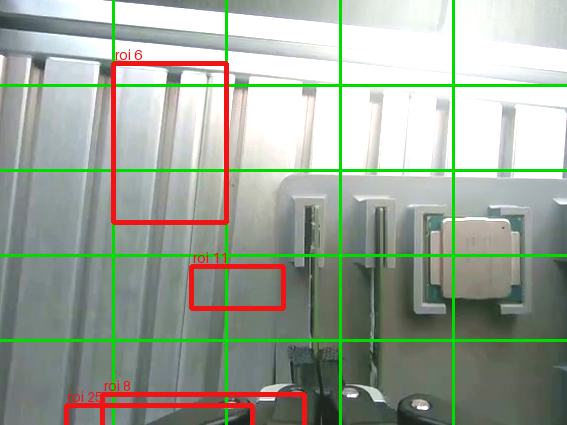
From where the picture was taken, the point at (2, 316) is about 0.231 metres away.
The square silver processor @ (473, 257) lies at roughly 0.210 metres from the camera.
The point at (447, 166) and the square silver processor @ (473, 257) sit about 0.057 metres from each other.
